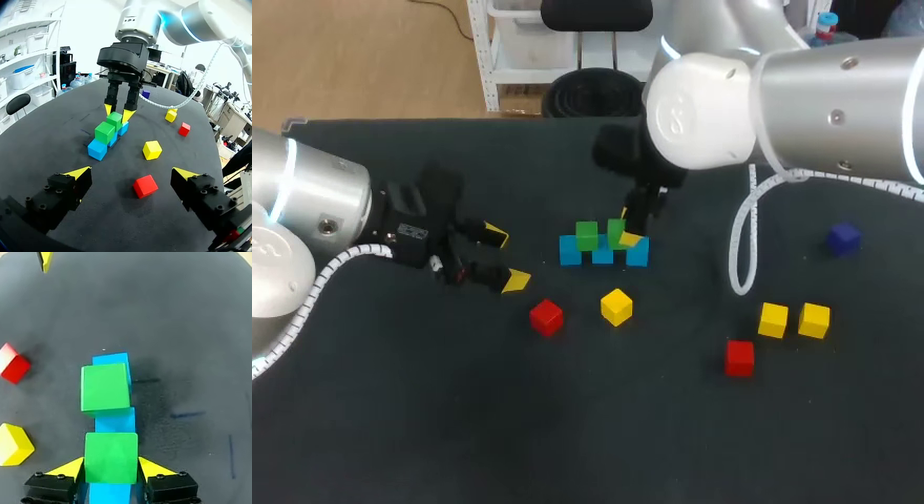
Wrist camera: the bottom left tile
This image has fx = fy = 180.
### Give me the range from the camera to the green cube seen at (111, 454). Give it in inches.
3.3in

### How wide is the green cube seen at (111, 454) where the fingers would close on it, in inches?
1.1in

